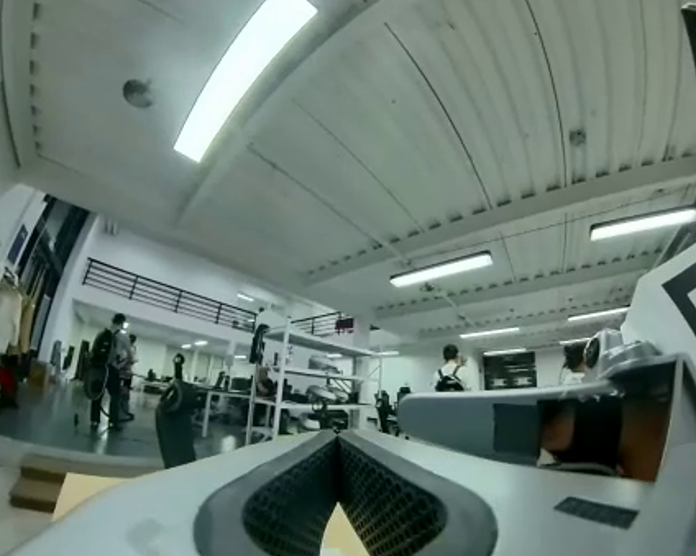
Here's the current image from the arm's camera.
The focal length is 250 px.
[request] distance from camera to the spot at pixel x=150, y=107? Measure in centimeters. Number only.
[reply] 127.4
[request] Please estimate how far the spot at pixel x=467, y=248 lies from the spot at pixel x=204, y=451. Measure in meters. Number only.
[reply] 3.898
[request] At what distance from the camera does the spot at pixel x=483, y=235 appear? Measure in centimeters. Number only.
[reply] 251.5
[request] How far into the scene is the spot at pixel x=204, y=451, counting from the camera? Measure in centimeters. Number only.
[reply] 219.4
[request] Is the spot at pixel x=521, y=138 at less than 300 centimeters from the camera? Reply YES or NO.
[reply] YES
